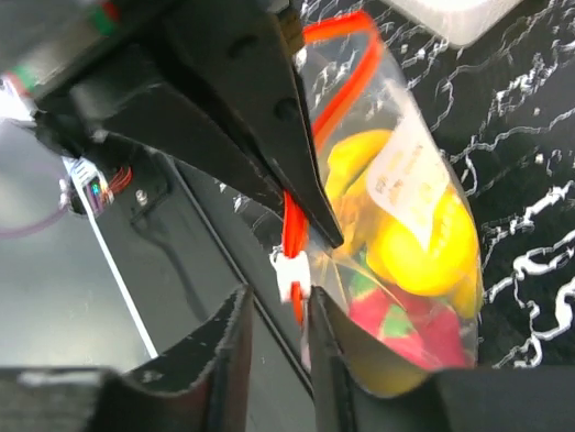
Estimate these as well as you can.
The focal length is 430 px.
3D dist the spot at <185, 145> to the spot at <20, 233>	59 cm
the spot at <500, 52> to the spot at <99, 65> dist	45 cm
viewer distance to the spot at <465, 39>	44 cm
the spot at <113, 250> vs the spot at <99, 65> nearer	the spot at <99, 65>
